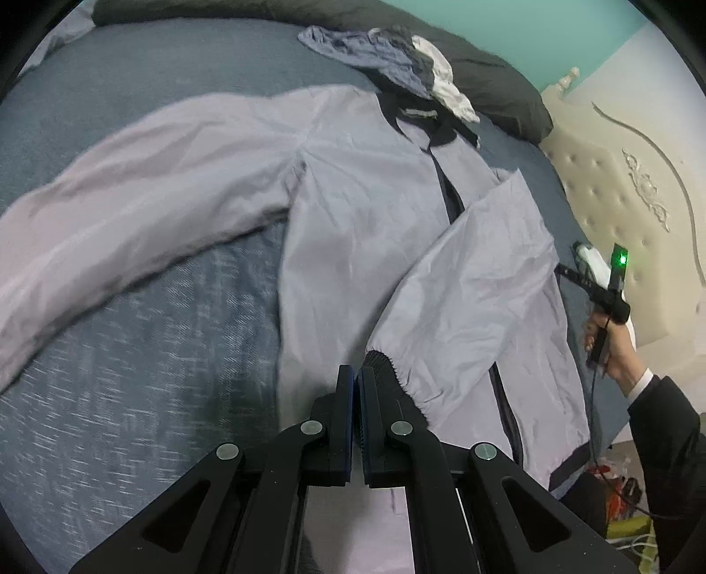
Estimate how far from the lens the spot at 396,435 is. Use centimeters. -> 6.8 cm.
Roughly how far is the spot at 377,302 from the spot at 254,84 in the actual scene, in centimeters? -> 36.2 cm.
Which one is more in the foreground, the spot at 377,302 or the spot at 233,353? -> The spot at 233,353.
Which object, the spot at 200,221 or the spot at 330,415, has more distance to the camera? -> The spot at 200,221.
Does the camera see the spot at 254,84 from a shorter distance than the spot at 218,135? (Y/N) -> N.
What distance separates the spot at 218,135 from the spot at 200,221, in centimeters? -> 9.6 cm.
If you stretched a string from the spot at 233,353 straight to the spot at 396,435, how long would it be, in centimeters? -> 14.3 cm.
